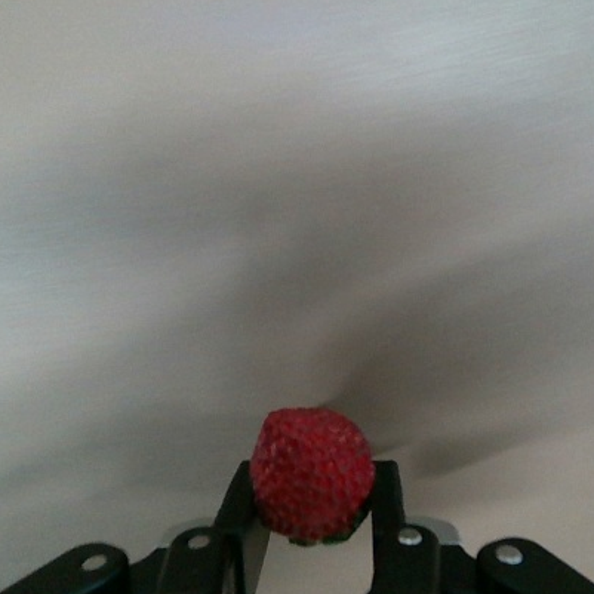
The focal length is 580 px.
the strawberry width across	3.0 cm
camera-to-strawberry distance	13.8 cm
